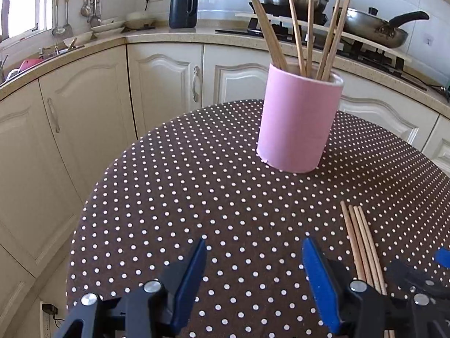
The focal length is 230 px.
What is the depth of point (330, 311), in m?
0.071
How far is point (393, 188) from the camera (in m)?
0.265
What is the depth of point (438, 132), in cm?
54.2
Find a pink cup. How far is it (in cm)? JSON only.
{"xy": [301, 106], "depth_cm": 20.4}
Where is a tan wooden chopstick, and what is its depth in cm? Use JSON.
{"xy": [297, 31], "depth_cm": 23.2}
